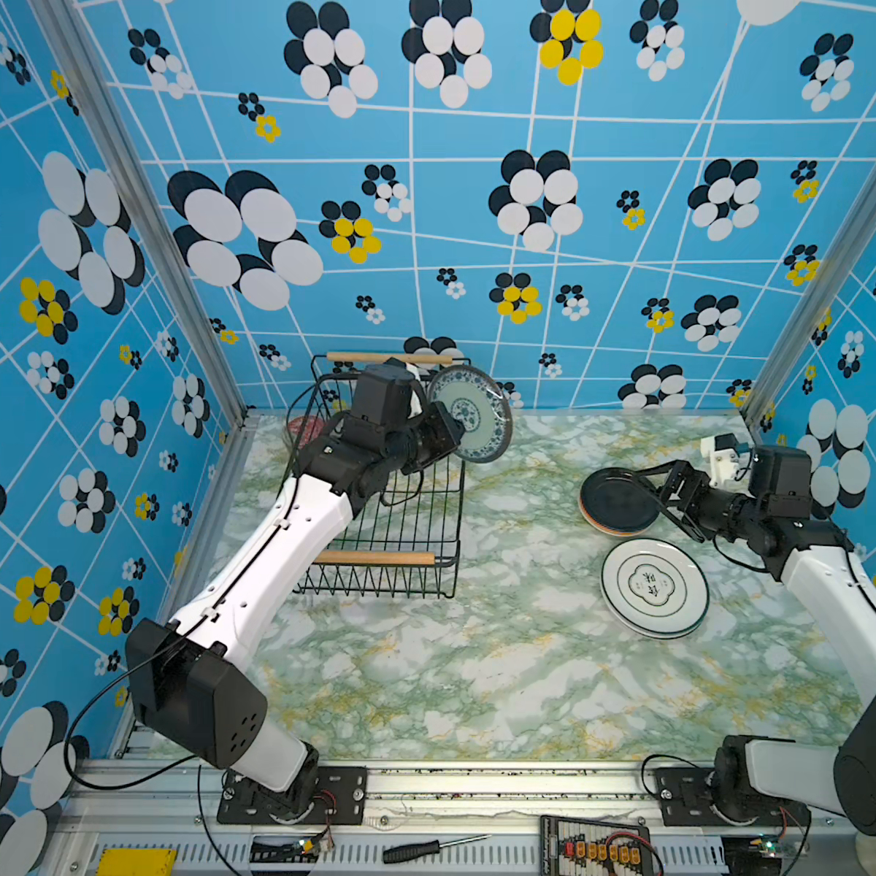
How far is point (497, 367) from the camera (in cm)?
117.0
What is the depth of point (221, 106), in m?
0.797
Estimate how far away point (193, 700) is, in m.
0.412
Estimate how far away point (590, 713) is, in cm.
82.5
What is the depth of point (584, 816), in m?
0.739
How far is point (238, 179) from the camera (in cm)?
87.0
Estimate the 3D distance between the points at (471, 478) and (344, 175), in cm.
59.1
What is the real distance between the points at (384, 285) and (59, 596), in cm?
72.0
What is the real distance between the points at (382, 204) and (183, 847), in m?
0.999
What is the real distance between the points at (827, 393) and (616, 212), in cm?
52.6
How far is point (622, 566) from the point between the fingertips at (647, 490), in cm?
18.5
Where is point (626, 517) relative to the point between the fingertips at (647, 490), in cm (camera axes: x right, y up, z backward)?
2.4, -6.0, -18.2
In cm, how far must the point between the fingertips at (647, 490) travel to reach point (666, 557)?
19.3
